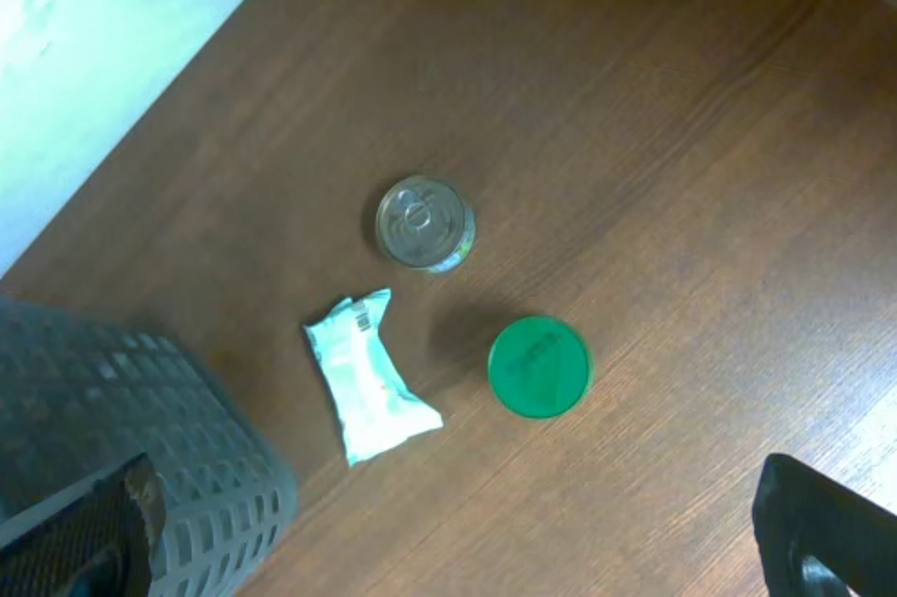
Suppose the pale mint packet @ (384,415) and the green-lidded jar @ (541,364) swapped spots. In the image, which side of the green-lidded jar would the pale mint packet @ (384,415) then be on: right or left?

Right

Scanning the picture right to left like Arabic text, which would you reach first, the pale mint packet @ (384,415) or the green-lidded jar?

The green-lidded jar

